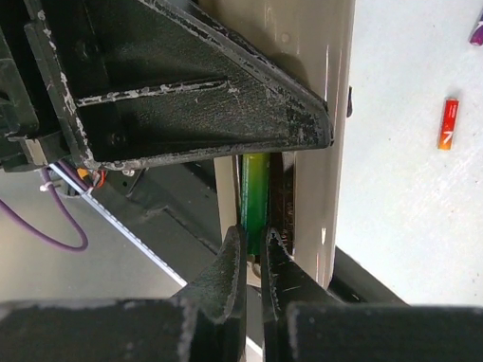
the green battery near (255, 164) distance from fingertips: 3.2 centimetres
the red battery near (451, 107) left-right relation to gripper: right
end effector approach offset of the red battery near (451, 107): 17.6 centimetres
